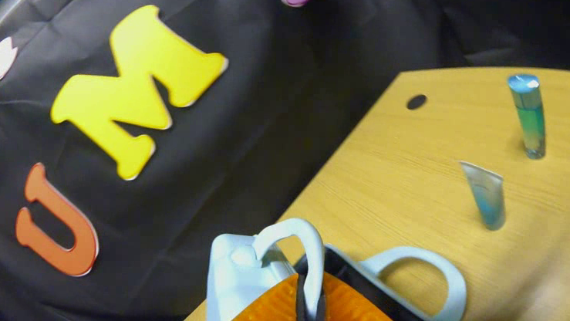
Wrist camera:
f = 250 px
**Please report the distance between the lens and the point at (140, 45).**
39.2 cm

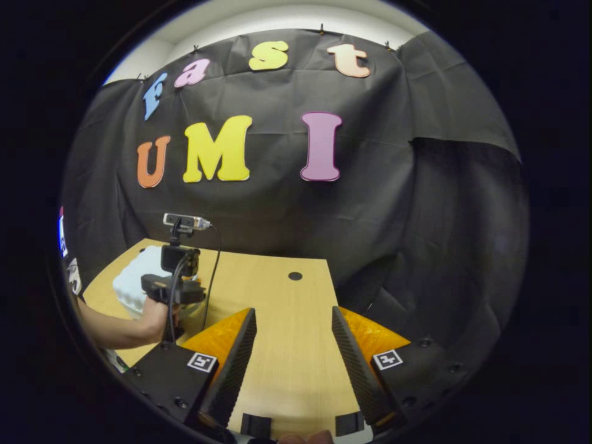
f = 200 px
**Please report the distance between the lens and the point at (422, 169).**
80.3 cm

